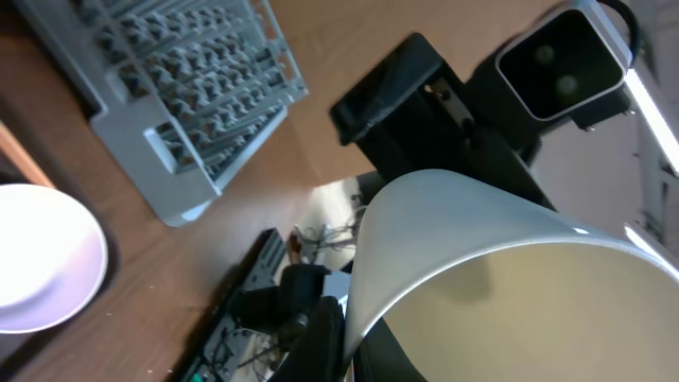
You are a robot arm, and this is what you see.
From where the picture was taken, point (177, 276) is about 46.3cm away.
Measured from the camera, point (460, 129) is 19.5cm away.
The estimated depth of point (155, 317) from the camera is 41.5cm.
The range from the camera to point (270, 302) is 48.2cm.
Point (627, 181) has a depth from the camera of 338.4cm.
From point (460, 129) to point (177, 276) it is 42.2cm.
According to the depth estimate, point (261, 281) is 60.4cm from the camera.
